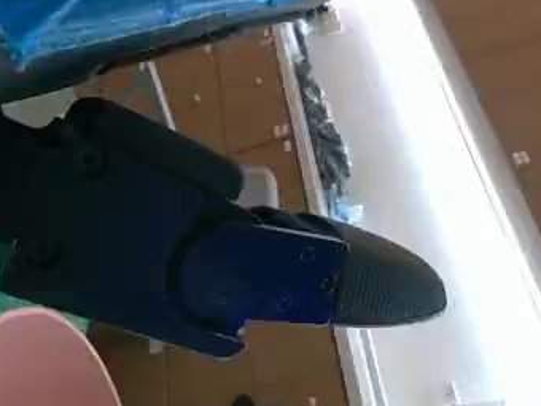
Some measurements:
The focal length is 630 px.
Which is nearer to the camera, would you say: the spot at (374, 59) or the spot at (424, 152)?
The spot at (424, 152).
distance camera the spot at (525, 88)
2.21 metres.
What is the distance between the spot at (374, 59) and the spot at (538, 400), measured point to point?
1.74 metres.
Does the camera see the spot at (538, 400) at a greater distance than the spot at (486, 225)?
No.
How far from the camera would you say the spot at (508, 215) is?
2.04 metres.
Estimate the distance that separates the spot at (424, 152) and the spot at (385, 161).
0.17 metres.
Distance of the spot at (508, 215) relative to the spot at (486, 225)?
0.28 metres.
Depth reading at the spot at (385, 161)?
2.64 metres.
